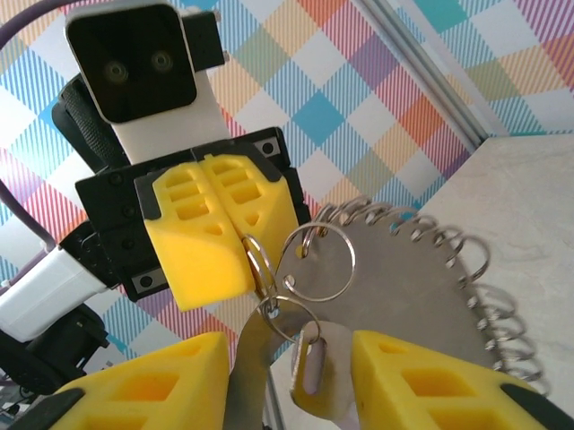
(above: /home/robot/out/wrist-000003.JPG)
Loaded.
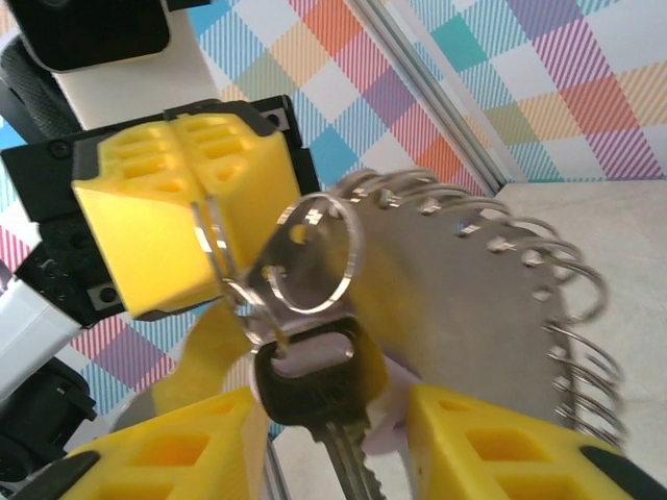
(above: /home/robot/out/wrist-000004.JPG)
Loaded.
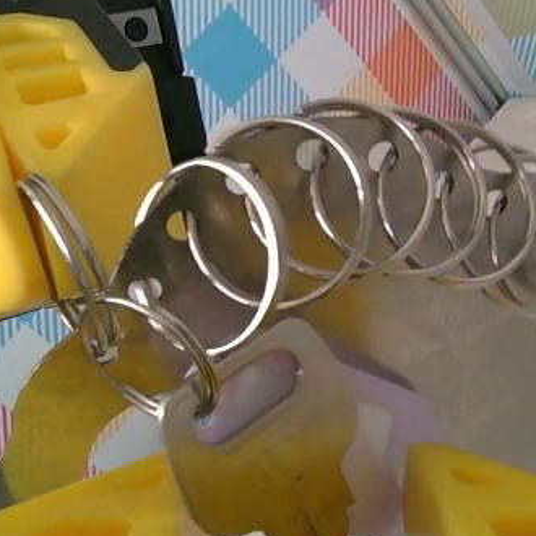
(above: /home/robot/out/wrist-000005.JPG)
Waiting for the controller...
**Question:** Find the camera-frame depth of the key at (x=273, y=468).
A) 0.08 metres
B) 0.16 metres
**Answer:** A

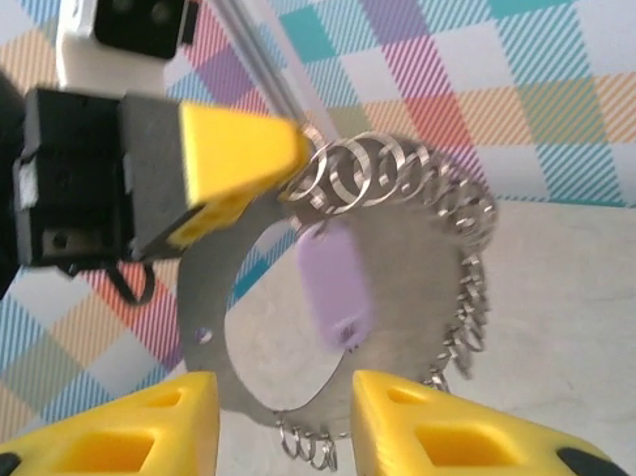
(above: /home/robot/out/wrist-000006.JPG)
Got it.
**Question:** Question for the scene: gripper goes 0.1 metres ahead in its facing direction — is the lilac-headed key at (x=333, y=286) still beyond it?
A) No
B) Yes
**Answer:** A

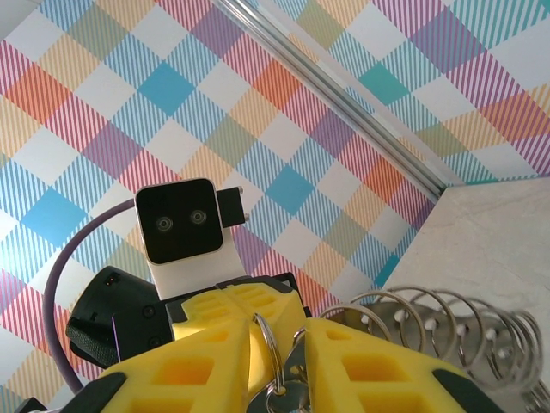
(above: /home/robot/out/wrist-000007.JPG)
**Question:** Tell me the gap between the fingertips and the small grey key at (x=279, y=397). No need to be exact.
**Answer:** 0.03 metres

